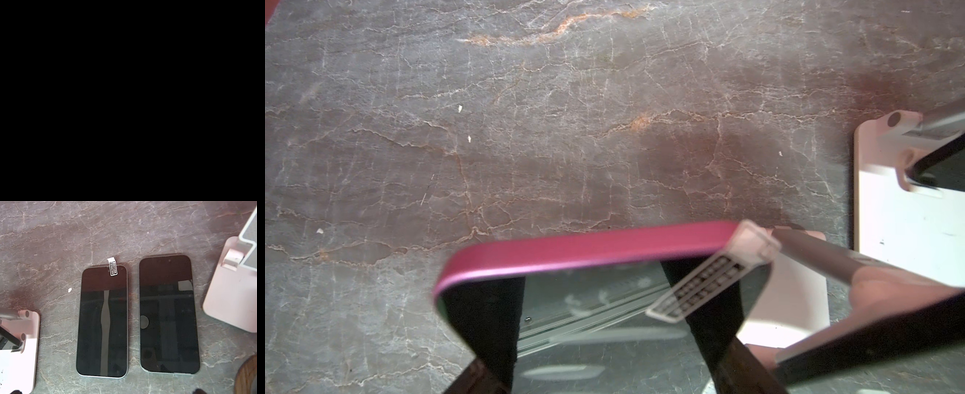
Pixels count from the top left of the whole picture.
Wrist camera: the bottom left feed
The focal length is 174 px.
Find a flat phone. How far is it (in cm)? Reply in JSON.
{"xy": [102, 323], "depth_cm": 24.1}
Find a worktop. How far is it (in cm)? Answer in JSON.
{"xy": [48, 219], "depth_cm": 32.8}
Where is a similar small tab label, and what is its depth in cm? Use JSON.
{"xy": [113, 267], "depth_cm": 25.8}
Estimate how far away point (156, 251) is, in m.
0.262
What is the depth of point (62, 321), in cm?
26.4
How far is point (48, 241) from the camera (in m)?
0.314
